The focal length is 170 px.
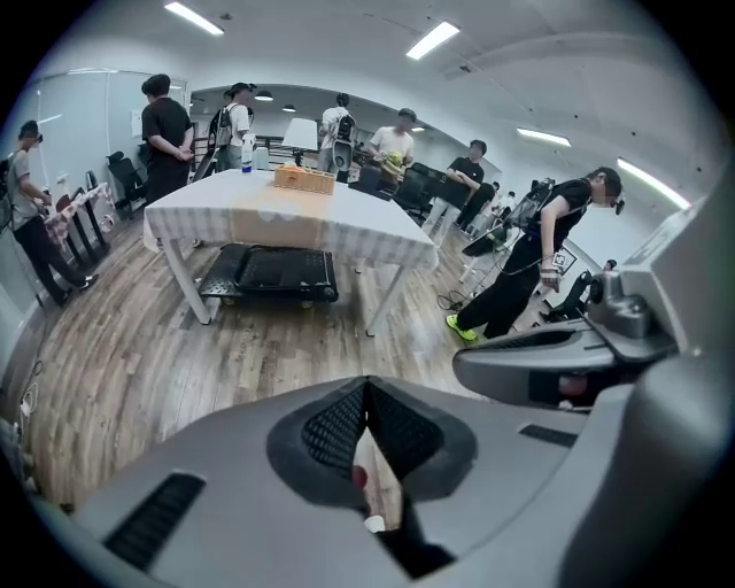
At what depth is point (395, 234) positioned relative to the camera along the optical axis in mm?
646

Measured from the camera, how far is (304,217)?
542 millimetres

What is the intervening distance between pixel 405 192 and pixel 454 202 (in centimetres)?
135.8

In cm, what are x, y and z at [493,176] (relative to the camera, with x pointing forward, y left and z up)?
(394.0, -378.6, 351.2)

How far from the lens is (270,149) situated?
295.3cm

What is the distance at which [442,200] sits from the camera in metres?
2.052

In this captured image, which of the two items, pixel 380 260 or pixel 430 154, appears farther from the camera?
pixel 430 154

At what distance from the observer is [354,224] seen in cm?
59.5

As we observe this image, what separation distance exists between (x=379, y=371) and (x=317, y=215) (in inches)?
36.35

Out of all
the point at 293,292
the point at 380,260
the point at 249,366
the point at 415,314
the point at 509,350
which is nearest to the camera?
the point at 509,350

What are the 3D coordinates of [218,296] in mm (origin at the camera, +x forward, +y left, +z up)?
(852, 886, -23)

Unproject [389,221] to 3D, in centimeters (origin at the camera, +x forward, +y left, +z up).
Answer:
(74.4, -10.3, 32.5)

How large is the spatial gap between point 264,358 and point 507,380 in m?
1.071

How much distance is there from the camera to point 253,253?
1170 millimetres

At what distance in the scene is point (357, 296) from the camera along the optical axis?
144.1 cm

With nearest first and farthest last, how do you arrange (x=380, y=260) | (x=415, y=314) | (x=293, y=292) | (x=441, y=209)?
(x=380, y=260) < (x=293, y=292) < (x=415, y=314) < (x=441, y=209)

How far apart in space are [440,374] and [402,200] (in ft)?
10.233

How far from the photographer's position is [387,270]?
1868mm

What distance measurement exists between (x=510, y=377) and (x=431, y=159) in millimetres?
6190

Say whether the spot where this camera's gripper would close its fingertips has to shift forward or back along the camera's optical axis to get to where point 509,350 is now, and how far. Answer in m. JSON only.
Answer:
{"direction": "back", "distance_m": 0.020}

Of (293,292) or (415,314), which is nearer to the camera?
(293,292)

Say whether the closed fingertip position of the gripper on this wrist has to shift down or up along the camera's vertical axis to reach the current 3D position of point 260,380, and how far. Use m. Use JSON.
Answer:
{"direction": "down", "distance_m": 0.409}

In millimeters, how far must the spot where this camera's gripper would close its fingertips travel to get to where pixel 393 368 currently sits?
1063

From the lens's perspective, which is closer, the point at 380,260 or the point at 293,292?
the point at 380,260

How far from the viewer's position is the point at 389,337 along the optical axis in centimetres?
123.8

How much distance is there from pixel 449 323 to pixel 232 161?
9.788ft

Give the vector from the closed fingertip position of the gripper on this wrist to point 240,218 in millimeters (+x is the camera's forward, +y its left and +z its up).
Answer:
(380, 440, 308)
